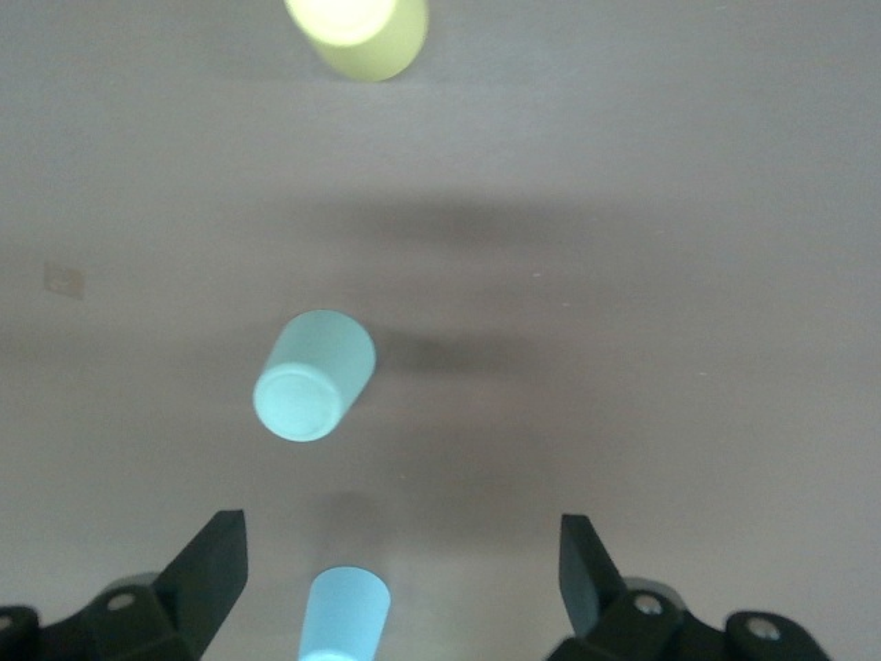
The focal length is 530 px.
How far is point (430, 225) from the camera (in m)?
0.377
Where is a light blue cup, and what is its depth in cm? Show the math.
Location: (346, 621)
Edge pixels: (305, 609), (383, 625)
Apparent size = sqrt((383 - 305)**2 + (625 - 609)**2) = 80 px
Real size ~ 7.0 cm
Distance from the camera = focal length * real size / apparent size = 530 * 7.0 / 80 = 46.4 cm
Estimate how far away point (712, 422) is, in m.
0.425
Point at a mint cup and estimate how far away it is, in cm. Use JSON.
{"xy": [314, 376], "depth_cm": 32.6}
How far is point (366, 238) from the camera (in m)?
0.382
